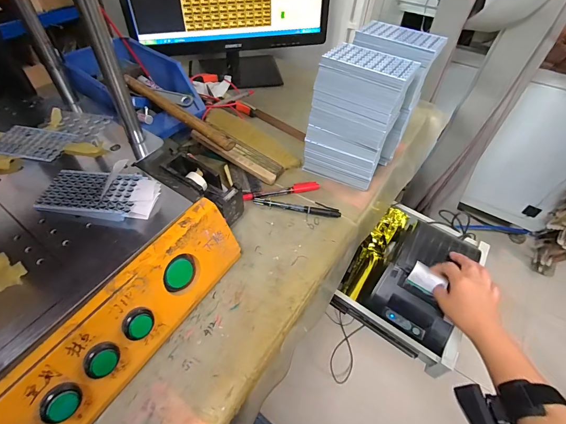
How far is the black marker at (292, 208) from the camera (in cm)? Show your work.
Edges: (251, 201), (341, 213)
True size across the line of sight ≈ 14.6 cm
Size in the image = sqrt((341 - 251)^2 + (213 - 201)^2) = 91 px
Focal length ≈ 300 px
Depth = focal length * true size / size in the image = 300 * 14.6 / 91 = 48.1 cm
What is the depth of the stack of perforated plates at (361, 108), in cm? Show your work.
Edges: (377, 51), (341, 183)
True size across the line of sight ≈ 21.3 cm
Size in the image = sqrt((377 - 341)^2 + (183 - 51)^2) = 137 px
Depth = focal length * true size / size in the image = 300 * 21.3 / 137 = 46.6 cm
